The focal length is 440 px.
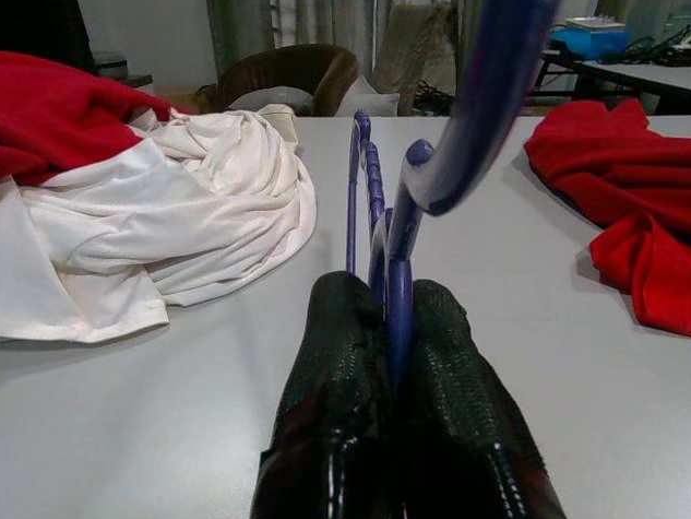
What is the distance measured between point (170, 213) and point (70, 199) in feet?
0.191

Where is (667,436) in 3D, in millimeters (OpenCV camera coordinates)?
(135, 74, 182)

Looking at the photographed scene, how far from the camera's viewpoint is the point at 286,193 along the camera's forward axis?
1.208ft

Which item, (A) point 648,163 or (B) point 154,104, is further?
(B) point 154,104

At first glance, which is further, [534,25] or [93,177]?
[93,177]

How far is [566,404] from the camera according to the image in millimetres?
197

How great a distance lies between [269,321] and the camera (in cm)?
25.3

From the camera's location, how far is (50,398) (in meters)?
0.203

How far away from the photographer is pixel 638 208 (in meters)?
0.313

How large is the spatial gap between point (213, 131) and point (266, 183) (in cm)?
13.7

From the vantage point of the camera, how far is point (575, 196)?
0.375 meters

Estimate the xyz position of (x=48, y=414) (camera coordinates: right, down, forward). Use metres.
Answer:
(-0.134, 0.070, 0.195)

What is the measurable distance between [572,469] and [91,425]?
7.93 inches

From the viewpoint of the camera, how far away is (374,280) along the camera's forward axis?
9.7 centimetres

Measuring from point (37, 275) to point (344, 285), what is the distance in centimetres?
22.4

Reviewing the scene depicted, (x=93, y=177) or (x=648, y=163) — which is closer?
(x=93, y=177)

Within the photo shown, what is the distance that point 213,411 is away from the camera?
196mm
